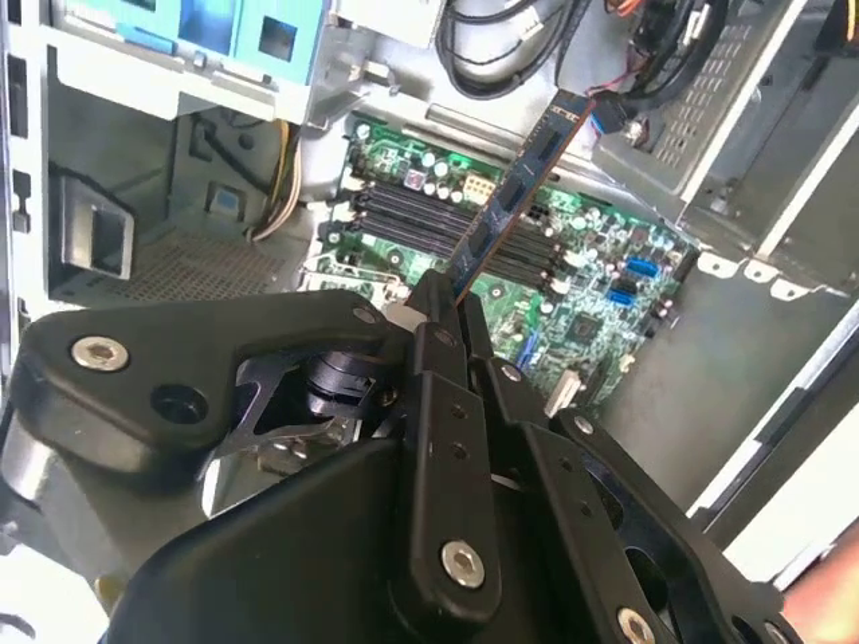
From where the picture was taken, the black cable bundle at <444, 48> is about 31.0 cm away.
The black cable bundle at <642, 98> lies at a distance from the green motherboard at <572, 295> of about 15.1 cm.
